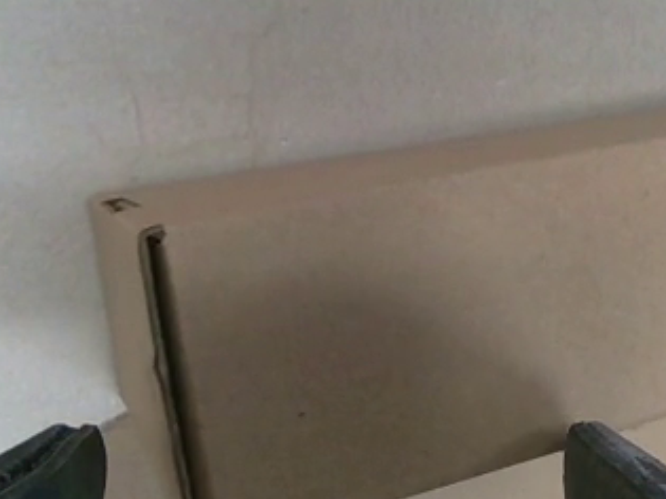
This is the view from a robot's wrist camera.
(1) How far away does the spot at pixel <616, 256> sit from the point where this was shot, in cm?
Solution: It's roughly 15.1 centimetres from the lens.
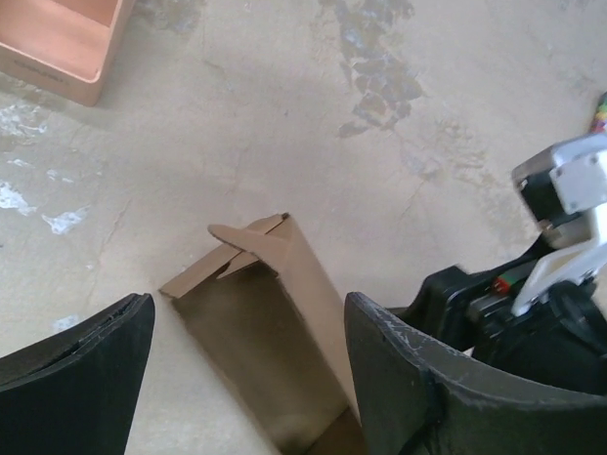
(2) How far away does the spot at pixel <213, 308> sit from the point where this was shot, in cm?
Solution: It's roughly 31.0 centimetres from the lens.
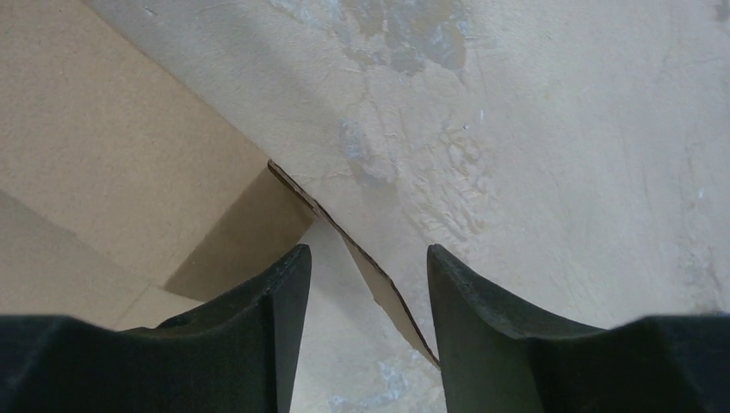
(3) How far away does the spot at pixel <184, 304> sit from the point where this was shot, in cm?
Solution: It's roughly 20.1 centimetres from the lens.
